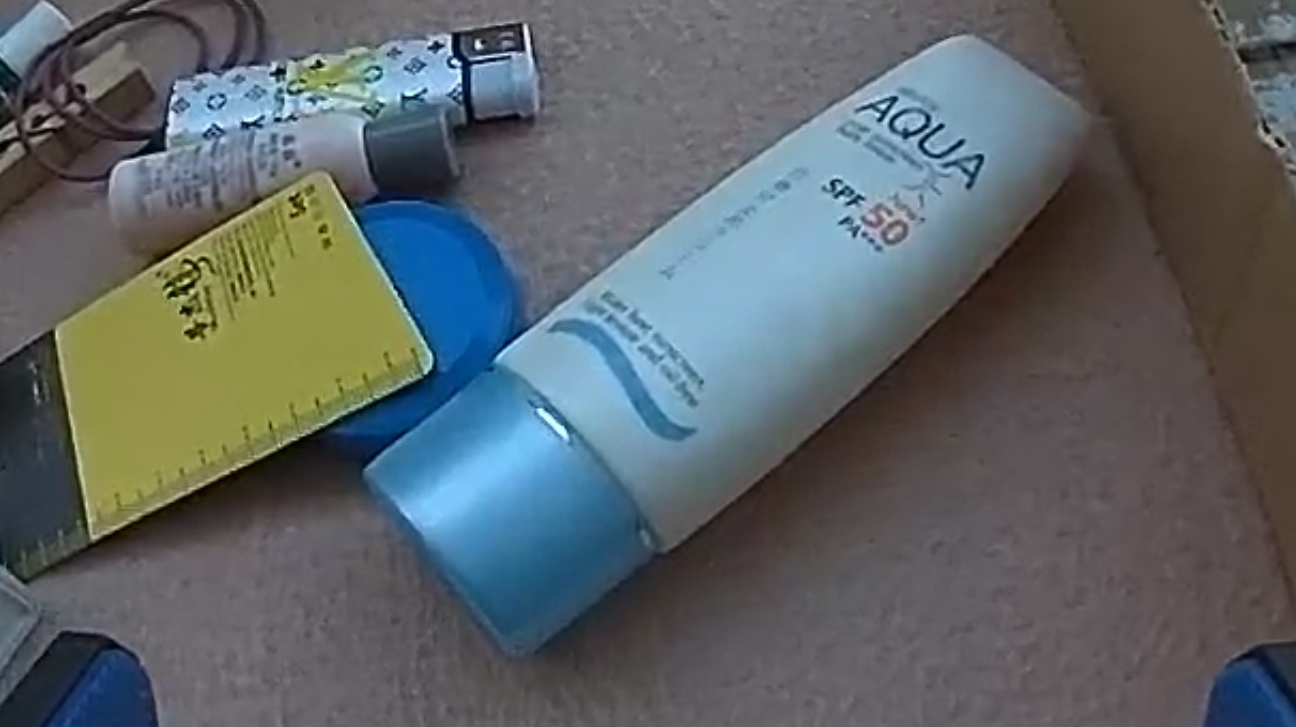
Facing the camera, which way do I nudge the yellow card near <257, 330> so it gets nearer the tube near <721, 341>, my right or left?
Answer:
Left
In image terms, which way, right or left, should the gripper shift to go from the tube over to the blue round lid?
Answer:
Left
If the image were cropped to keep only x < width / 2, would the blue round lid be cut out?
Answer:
No
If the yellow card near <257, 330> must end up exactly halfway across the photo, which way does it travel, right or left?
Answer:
Right
